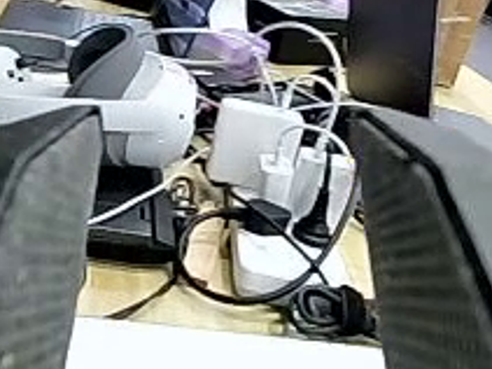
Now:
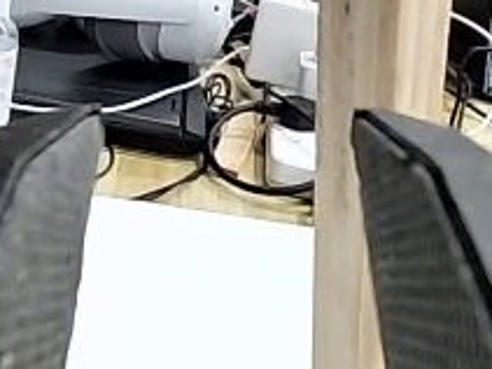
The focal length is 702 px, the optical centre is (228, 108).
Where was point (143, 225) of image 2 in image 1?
[118, 342]
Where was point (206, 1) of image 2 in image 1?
[171, 110]
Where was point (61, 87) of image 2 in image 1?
hidden
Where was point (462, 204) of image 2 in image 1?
on the gripper
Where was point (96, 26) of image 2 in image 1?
hidden
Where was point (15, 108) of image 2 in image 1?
out of view
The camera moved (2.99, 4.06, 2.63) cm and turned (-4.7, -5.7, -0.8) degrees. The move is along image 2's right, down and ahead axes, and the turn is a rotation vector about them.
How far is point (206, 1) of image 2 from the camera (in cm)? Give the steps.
Same point in image 1: (171, 110)
Lens distortion: small
Corrected for the turn = (171, 110) rotated by (4.7, 5.7, 0.8) degrees = (241, 52)
Shift in y = 52 − 1 = 51 px
Pixels from centre = 52 − 108 = -56 px
Depth = (focal length × move down − pixels from centre × move ahead) ÷ shift = (702 × 4.06 − (-56) × 2.63) ÷ 51 = (2850.12 − (-147.28)) ÷ 51 = 2997.4 ÷ 51 = 58.8 cm
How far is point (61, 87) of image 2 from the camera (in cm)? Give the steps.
Same point in image 1: hidden, so can't triangulate
Estimated depth ≈ 54.9 cm
